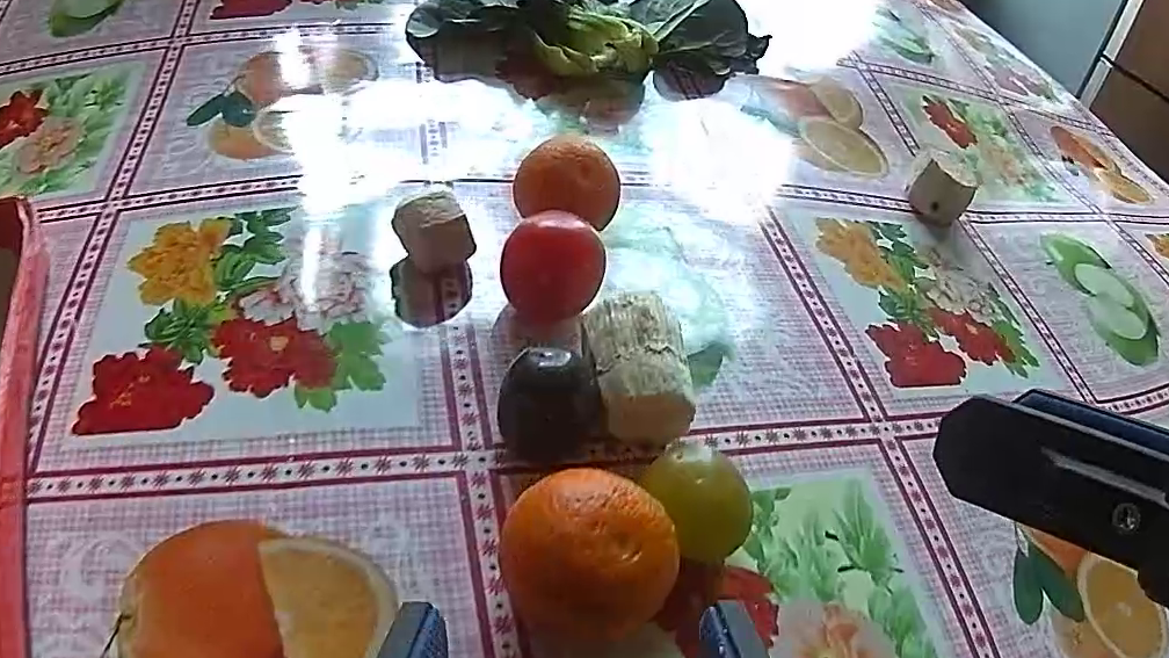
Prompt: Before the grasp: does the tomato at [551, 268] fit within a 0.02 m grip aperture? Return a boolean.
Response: False

